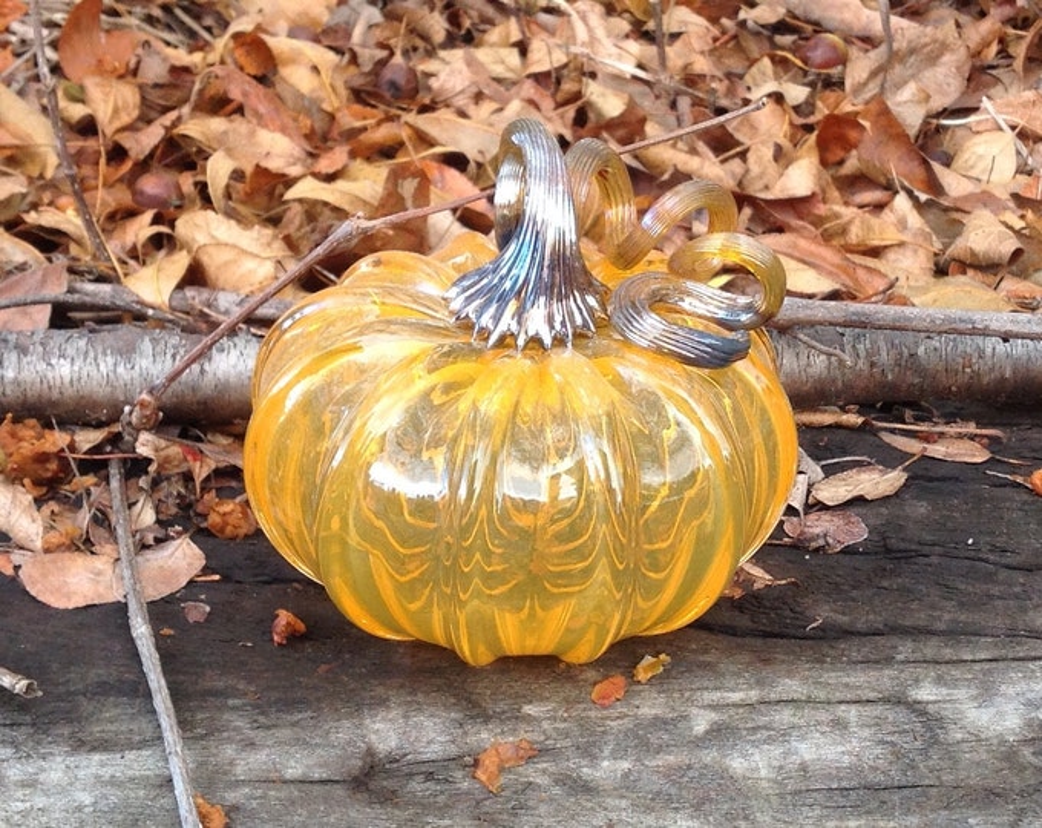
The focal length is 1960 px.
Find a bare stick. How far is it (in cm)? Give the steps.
Position in the image: (348, 236)
Edge pixels: (123, 420), (762, 98)
Apparent size = sqrt((762 - 123)^2 + (420 - 98)^2) = 716 px
True size: about 21.0 cm
Distance from the camera = focal length * true size / apparent size = 1960 * 21.0 / 716 = 57.5 cm
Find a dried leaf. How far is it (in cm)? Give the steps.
Position in the image: (106, 574)
Edge pixels: (23, 584), (204, 563)
Apparent size = sqrt((204 - 23)^2 + (584 - 563)^2) = 182 px
True size: about 5.2 cm
Distance from the camera = focal length * true size / apparent size = 1960 * 5.2 / 182 = 56.0 cm
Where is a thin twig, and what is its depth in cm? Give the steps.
Position in the image: (820, 347)
Edge pixels: (785, 331), (851, 362)
Apparent size = sqrt((851 - 785)^2 + (362 - 331)^2) = 73 px
True size: about 2.3 cm
Distance from the camera = focal length * true size / apparent size = 1960 * 2.3 / 73 = 61.8 cm
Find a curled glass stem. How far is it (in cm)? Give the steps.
Position in the image: (609, 215)
Edge pixels: (498, 227), (780, 304)
Apparent size = sqrt((780 - 498)^2 + (304 - 227)^2) = 292 px
True size: about 7.7 cm
Distance from the camera = focal length * true size / apparent size = 1960 * 7.7 / 292 = 51.7 cm
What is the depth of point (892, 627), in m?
0.547
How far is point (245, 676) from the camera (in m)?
0.525
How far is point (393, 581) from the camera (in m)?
0.506
